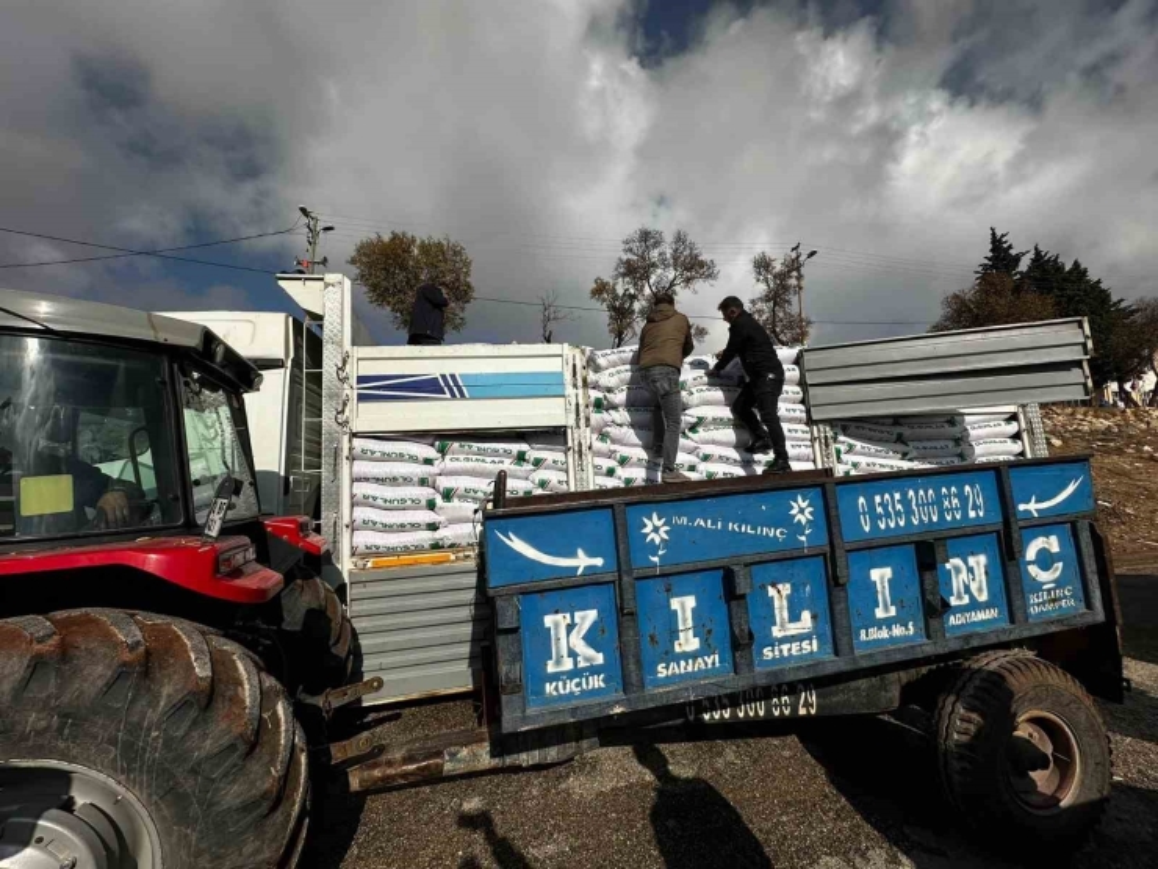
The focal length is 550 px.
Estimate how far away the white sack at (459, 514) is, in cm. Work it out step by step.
Opposite edges: (434, 510), (478, 510)
Real size ≈ 33.6 cm
Size in pixels = 478 − 434 = 44 px
Depth = focal length × real size / size in pixels = 550 × 33.6 / 44 = 420.0 cm
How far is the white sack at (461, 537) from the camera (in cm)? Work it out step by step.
Opposite edges: (435, 537), (479, 533)
Real size ≈ 33.1 cm
Size in pixels = √((479 − 435)² + (537 − 533)²) = 44 px
Depth = focal length × real size / size in pixels = 550 × 33.1 / 44 = 413.8 cm
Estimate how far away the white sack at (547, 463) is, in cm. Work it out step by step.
Opposite edges: (526, 458), (568, 464)
Real size ≈ 32.9 cm
Size in pixels = √((568 − 526)² + (464 − 458)²) = 42 px
Depth = focal length × real size / size in pixels = 550 × 32.9 / 42 = 430.8 cm
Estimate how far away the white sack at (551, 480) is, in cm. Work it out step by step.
Opposite edges: (528, 480), (567, 480)
Real size ≈ 30.2 cm
Size in pixels = 567 − 528 = 39 px
Depth = focal length × real size / size in pixels = 550 × 30.2 / 39 = 425.9 cm
